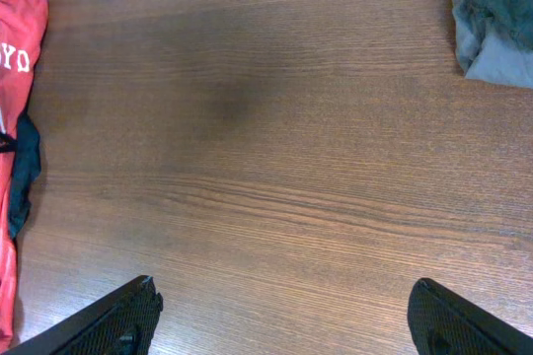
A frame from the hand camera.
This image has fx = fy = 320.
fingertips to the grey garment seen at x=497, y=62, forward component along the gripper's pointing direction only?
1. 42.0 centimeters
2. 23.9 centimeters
2.
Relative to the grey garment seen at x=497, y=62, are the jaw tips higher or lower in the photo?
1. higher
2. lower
2.
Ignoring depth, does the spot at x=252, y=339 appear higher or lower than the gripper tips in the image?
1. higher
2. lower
2.
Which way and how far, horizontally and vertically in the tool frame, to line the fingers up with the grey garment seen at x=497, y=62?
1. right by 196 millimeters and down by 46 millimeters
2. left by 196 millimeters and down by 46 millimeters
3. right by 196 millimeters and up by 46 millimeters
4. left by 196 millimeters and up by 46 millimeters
3.
